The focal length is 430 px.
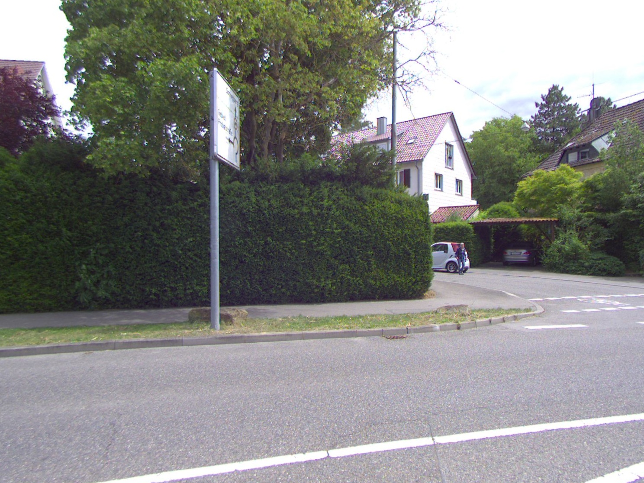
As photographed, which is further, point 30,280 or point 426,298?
point 426,298

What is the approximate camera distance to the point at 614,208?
2275 cm

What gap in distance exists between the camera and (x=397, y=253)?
1252 centimetres

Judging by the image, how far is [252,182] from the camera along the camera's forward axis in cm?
1174

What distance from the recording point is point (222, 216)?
1104 centimetres

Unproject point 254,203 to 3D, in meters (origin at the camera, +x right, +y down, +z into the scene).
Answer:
(-1.83, -1.00, 11.42)

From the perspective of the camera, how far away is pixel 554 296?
528 inches

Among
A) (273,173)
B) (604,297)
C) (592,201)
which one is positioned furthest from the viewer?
(592,201)

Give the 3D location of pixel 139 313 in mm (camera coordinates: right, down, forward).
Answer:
(-4088, 1556, 9404)

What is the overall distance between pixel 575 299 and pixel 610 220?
503 inches

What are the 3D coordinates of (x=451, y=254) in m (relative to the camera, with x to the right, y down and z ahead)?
(6.68, 0.66, 22.37)

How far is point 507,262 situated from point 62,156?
23.2m

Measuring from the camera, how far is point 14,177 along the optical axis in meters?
9.75

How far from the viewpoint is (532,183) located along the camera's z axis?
26520 millimetres

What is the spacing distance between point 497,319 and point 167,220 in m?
8.02

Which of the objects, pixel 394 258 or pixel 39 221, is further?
pixel 394 258

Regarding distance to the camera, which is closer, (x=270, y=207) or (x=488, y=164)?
(x=270, y=207)

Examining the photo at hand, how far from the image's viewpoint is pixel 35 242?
31.9 ft

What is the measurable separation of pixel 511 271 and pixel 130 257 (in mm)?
18420

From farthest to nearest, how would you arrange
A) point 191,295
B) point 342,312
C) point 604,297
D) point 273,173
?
point 604,297
point 273,173
point 191,295
point 342,312

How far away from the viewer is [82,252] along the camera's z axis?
10058 millimetres

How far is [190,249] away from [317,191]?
3763 millimetres

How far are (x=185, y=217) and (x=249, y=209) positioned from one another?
1645 millimetres
